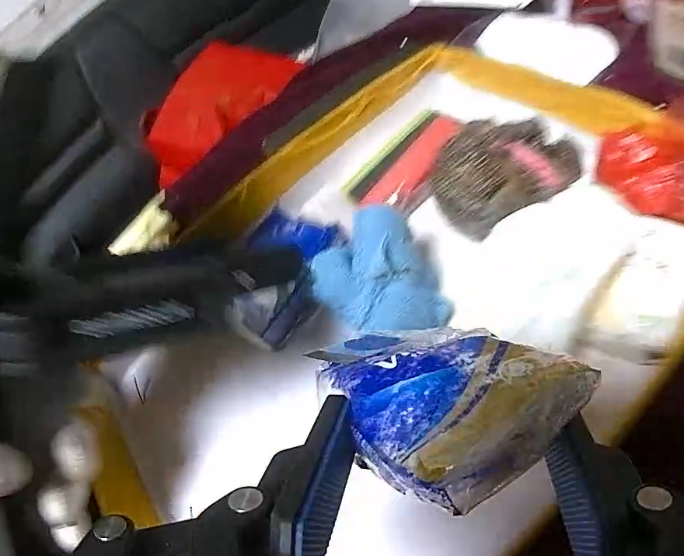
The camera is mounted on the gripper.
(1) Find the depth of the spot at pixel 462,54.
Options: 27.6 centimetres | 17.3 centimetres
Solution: 27.6 centimetres
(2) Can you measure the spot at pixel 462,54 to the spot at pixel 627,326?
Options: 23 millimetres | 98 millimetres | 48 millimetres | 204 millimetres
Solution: 204 millimetres
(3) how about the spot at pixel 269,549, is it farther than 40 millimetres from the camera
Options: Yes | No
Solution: Yes
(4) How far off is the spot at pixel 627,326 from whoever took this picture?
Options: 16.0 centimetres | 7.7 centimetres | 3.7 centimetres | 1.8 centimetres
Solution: 16.0 centimetres
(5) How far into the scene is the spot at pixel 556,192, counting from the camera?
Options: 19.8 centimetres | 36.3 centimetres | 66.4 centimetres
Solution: 19.8 centimetres
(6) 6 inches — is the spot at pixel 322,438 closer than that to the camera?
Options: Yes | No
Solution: Yes
